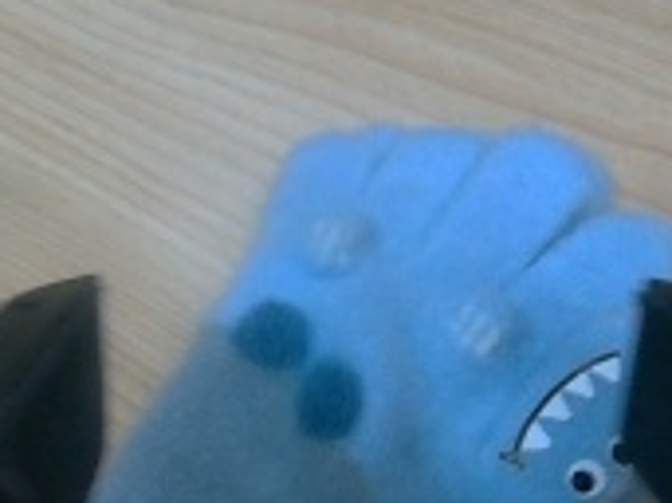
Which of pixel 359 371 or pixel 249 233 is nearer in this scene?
pixel 359 371

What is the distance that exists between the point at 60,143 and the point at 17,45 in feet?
0.127

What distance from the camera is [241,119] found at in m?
0.200

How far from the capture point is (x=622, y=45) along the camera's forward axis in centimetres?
20.2

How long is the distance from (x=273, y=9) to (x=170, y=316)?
0.292 feet

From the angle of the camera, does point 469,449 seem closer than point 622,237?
Yes

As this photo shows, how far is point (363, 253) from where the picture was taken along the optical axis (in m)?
0.159

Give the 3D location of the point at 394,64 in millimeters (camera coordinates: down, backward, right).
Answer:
(-44, -205, 13)

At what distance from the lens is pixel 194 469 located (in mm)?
142

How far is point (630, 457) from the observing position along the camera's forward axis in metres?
0.099

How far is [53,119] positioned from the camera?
206 mm

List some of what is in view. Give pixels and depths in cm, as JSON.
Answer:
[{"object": "small knitted blue glove", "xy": [414, 422], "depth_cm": 14.1}]

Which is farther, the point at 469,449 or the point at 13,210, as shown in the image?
the point at 13,210

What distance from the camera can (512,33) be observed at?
207 millimetres

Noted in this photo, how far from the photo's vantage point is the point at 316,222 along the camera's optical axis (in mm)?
163

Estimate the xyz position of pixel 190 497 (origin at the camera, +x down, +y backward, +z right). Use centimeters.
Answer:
(4.1, -13.9, -2.4)

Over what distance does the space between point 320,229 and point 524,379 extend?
4.7cm

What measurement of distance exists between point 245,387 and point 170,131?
76 millimetres
